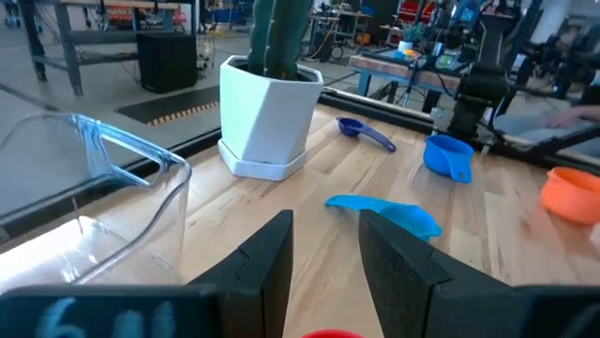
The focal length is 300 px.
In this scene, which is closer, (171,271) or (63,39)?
(171,271)

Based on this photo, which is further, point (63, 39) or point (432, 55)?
point (63, 39)

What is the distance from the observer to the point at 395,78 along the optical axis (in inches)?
67.71

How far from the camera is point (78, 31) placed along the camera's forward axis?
9.472ft

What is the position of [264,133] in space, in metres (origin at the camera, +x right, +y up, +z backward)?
(-0.047, 0.048, -0.386)

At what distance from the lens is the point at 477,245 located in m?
0.361

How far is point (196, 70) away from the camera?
145.14 inches

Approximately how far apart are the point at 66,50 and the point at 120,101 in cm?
65.4

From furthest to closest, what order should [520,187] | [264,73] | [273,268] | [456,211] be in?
[520,187]
[456,211]
[264,73]
[273,268]

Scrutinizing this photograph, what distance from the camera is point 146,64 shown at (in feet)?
10.800

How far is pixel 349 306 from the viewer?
26.1 centimetres

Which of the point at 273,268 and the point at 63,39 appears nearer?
the point at 273,268

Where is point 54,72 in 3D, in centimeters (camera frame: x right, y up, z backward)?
(-277.1, 110.8, -336.4)

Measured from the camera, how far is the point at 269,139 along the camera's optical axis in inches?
15.46

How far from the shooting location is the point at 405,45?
78.97 inches

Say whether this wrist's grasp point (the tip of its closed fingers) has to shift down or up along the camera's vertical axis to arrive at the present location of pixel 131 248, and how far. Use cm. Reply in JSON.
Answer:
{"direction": "down", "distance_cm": 2.5}

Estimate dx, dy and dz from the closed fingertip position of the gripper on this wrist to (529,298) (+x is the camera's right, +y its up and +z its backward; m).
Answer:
(0.018, 0.004, 0.073)

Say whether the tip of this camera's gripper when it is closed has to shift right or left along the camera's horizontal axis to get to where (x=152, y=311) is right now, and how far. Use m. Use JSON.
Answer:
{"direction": "left", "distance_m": 0.028}

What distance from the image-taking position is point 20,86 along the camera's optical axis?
2861 millimetres

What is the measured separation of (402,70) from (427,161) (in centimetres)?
134.9

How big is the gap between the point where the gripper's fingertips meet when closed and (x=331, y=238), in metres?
0.232

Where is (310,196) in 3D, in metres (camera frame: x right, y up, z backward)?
(0.011, -0.033, -0.402)

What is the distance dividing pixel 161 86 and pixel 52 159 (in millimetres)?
3473

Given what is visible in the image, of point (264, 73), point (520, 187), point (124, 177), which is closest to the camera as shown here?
point (124, 177)

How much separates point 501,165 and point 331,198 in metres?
0.415

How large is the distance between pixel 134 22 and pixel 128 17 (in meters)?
0.064

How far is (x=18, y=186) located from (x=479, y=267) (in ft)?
1.586
